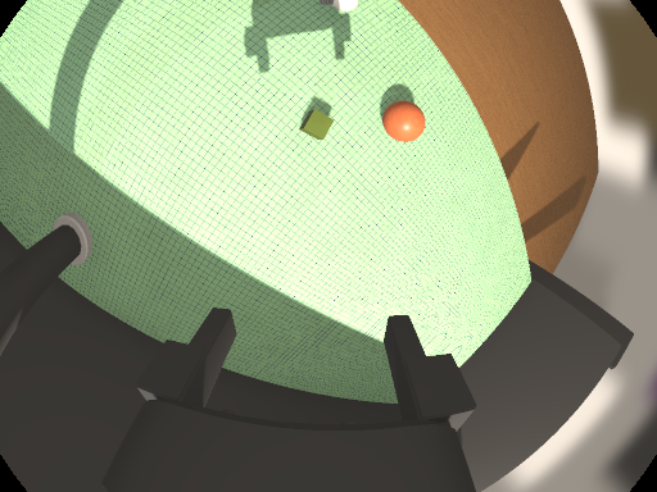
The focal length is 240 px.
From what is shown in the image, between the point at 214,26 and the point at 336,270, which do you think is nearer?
the point at 214,26

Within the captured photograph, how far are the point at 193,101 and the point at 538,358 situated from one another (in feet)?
4.16

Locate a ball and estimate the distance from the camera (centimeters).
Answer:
(403, 121), 29.7 centimeters

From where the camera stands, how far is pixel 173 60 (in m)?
0.21

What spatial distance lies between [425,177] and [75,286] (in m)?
0.71

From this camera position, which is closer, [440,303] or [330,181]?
[330,181]

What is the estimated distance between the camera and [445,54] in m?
1.04

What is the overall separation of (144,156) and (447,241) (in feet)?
1.96

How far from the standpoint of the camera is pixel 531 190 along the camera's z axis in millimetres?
1815

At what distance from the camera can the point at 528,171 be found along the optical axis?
5.524ft

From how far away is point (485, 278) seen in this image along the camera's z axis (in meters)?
0.64

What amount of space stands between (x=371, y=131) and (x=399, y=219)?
0.17 meters

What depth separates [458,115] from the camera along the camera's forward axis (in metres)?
0.38

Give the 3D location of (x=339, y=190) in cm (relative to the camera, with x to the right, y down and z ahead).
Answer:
(1.7, -8.9, 37.7)

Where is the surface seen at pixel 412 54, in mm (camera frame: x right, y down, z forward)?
(145, -331, 308)

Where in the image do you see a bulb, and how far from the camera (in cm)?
[341, 4], 22.3 cm

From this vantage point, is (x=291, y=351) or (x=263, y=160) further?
(x=291, y=351)

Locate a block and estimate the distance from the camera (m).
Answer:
[316,124], 0.294 m

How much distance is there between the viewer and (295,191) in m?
0.36

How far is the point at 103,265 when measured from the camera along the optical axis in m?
0.29
